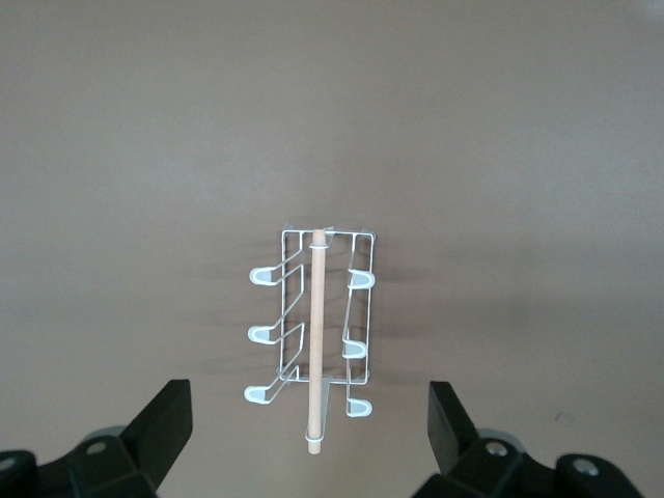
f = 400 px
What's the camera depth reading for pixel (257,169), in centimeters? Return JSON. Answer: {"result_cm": 58.5}
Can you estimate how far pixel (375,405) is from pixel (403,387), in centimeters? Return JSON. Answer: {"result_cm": 5.2}
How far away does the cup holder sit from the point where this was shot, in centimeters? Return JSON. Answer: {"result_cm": 44.6}
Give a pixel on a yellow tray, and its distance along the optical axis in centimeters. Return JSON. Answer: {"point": null, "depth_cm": null}
